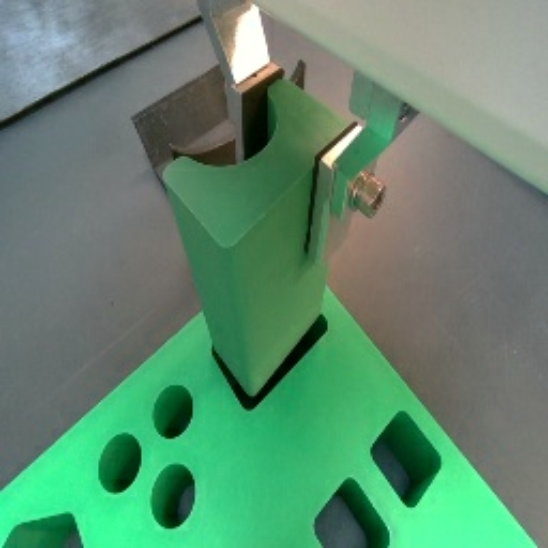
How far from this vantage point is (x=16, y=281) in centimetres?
28.0

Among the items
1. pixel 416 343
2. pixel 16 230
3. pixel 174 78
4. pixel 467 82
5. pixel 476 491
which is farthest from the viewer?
pixel 174 78

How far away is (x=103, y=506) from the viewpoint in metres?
0.162

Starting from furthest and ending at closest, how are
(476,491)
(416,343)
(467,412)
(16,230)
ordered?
(16,230) > (416,343) > (467,412) > (476,491)

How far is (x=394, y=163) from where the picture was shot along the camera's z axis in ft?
1.053

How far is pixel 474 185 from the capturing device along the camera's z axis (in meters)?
0.306

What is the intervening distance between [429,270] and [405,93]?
231mm

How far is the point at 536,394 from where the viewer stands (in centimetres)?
22.6

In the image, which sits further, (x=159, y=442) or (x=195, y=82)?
(x=195, y=82)

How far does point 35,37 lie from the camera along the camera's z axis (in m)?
0.367

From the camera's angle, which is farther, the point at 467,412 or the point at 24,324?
the point at 24,324

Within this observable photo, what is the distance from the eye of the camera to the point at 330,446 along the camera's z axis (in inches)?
6.73

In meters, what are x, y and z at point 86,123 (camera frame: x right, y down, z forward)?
(-0.199, -0.127, 0.366)

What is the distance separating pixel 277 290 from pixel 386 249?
0.566 ft

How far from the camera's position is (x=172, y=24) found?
0.424 metres

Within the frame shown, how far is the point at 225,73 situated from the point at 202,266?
0.056 metres

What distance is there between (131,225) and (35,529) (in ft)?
0.608

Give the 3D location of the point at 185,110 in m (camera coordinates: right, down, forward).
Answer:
(-0.081, -0.122, 0.327)

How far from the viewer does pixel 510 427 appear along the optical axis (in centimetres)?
21.9

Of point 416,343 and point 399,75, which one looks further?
point 416,343

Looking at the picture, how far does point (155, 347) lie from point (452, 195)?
0.274 metres

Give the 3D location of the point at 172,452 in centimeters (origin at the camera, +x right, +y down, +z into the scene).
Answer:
(-4.9, 6.8, 17.2)

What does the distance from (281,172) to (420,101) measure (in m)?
0.055
